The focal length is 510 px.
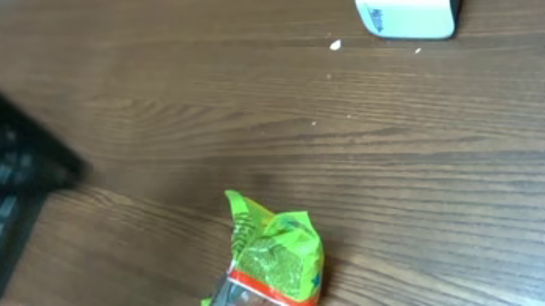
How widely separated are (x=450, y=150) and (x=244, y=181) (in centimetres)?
20.9

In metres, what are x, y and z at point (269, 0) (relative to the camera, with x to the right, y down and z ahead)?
(-0.003, -0.183, 0.609)

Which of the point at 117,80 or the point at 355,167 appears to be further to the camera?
the point at 117,80

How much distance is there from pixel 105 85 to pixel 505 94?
0.524m

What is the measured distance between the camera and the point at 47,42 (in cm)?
84.1

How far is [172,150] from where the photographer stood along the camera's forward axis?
0.598m

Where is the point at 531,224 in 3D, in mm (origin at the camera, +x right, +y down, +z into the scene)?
(196, 54, 374)

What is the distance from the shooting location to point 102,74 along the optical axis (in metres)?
0.730

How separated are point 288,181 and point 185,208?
0.420ft

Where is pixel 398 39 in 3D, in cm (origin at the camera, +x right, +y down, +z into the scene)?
(12.5, -11.2, 49.5)

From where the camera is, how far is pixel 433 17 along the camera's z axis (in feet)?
1.462

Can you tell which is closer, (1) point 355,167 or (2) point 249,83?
(1) point 355,167

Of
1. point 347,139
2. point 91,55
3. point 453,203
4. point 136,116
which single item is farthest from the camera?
point 91,55

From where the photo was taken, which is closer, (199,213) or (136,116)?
(199,213)

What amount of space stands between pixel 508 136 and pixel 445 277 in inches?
4.93

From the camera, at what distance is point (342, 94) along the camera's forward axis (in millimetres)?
505

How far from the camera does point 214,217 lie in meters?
0.529

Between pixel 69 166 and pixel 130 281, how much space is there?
32.5 centimetres

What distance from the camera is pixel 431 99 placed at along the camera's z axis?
45.4cm

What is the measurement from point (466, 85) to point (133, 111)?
414 millimetres

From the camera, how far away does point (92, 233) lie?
0.616 meters

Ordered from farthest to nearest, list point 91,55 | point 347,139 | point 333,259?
point 91,55 > point 347,139 > point 333,259

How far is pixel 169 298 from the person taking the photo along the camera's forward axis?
1.711ft
